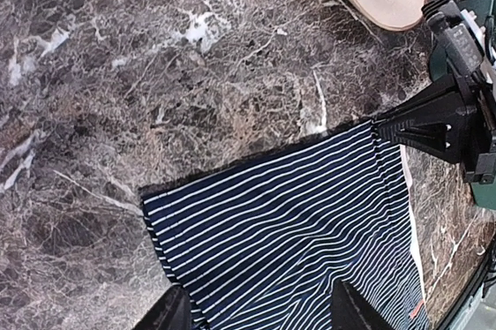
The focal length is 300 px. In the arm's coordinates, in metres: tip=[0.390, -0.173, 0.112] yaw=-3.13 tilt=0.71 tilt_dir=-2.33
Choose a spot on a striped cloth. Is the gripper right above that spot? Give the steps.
Striped cloth: pixel (258, 237)
Where the gripper would land: (181, 240)
Gap right in the image: about 0.054 m
Gap up in the image: about -0.006 m
Image right, in the arm's axes = (cos(yaw), sin(yaw)) = (cos(-3.13), sin(-3.13)) = (-1.000, -0.012)
Image up, in the arm's axes = (-sin(yaw), cos(yaw)) = (0.012, -1.000)
Move = gap right * image right + gap up * image up = 0.054 * (-1.000, -0.012) + (-0.006) * (0.012, -1.000) = (-0.054, 0.005) m
Target = tip + move = (0.390, -0.173) + (-0.054, 0.005) = (0.336, -0.168) m
Distance to move = sqrt((-0.054)^2 + 0.005^2) = 0.054 m
Lined up (within 0.02 m)? 0.054 >= 0.02, so no
